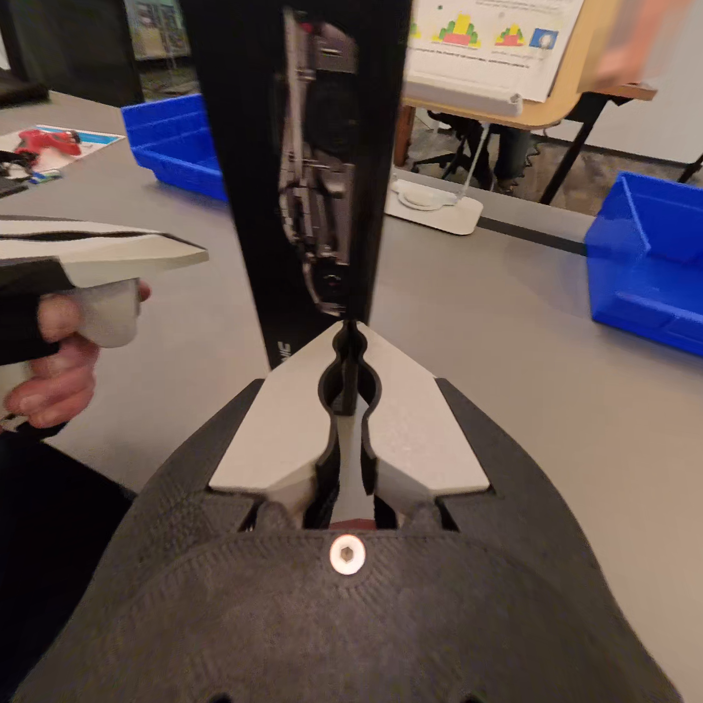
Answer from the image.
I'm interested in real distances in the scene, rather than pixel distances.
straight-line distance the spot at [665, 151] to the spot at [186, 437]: 205.9in
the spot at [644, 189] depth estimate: 18.5in
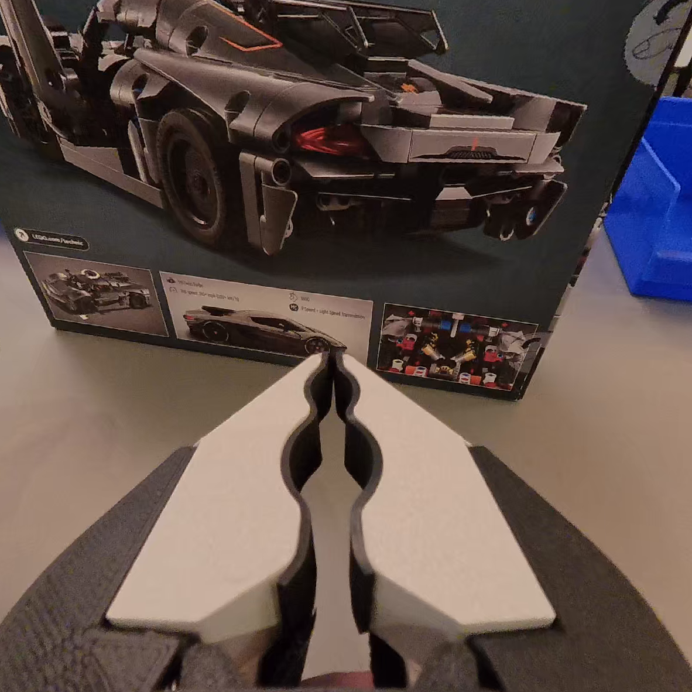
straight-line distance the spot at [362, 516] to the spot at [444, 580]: 0.7in
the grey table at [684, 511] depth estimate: 11.3in
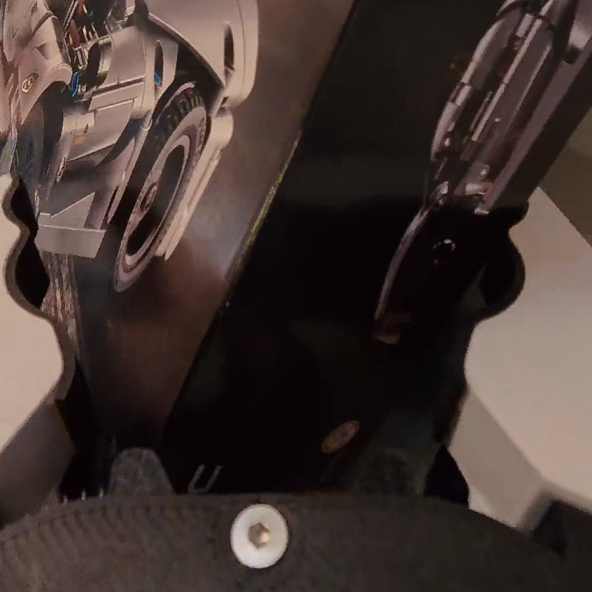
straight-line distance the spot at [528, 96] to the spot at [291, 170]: 1.7in
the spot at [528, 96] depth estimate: 3.0in
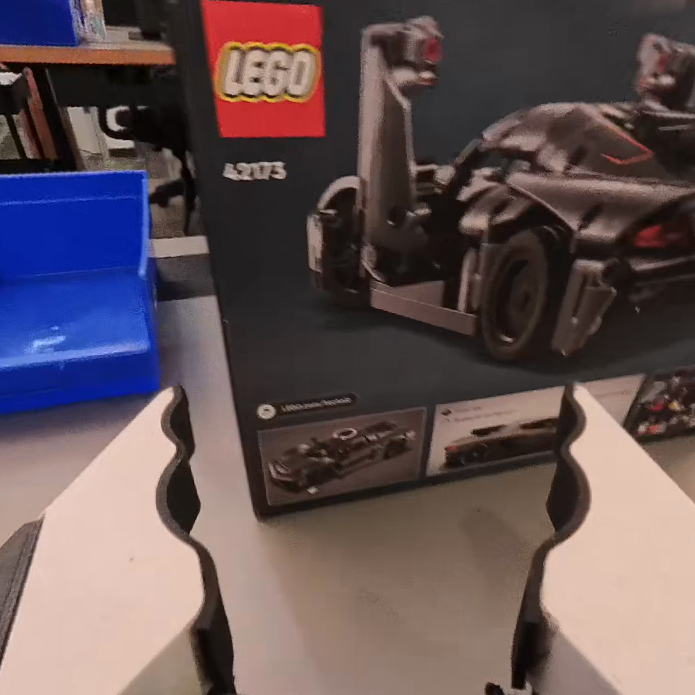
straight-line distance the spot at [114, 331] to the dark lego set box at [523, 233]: 15.9in
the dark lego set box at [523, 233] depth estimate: 10.3in
